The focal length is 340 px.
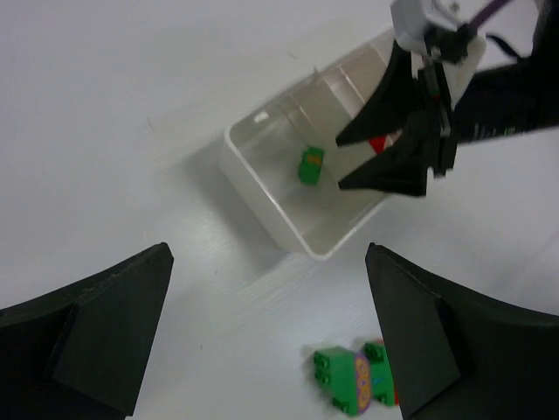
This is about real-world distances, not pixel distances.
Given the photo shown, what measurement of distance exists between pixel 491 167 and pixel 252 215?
398 millimetres

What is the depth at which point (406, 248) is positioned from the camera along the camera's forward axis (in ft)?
1.46

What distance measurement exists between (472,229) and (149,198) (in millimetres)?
436

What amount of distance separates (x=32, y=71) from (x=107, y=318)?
327mm

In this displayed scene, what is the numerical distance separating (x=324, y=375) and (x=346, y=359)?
1.12 inches

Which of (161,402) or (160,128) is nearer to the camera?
(161,402)

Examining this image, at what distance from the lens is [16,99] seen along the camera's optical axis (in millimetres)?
306

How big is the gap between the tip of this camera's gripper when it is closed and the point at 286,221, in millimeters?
141

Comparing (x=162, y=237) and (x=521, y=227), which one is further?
(x=521, y=227)

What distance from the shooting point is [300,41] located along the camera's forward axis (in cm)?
43.1

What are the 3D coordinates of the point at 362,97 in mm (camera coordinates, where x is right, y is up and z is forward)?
(104, 147, 445)

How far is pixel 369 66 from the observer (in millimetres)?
407

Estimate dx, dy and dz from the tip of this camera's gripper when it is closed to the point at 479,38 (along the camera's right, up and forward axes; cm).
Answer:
(12.1, 11.7, 4.7)

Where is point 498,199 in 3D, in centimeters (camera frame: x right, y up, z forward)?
(33.3, 1.6, 52.4)

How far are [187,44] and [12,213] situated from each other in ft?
0.79

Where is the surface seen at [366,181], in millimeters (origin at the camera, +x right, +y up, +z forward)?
(78, 27, 318)

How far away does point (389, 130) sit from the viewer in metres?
0.34

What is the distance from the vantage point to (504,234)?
0.52m

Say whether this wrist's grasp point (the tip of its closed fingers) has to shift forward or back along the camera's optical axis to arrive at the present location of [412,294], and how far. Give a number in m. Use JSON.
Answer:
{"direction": "back", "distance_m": 0.050}

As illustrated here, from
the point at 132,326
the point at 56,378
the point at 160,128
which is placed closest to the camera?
the point at 56,378

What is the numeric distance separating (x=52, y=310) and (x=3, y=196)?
0.28 metres

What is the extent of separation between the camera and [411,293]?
9.9 cm

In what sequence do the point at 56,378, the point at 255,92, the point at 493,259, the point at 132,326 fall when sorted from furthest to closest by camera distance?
the point at 493,259 → the point at 255,92 → the point at 132,326 → the point at 56,378

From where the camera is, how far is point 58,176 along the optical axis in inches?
12.18

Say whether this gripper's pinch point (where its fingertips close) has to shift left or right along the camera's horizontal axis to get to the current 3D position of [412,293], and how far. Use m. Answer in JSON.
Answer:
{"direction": "right", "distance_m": 0.044}

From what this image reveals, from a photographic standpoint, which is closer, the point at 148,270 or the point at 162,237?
the point at 148,270

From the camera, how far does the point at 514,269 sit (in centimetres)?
51.4
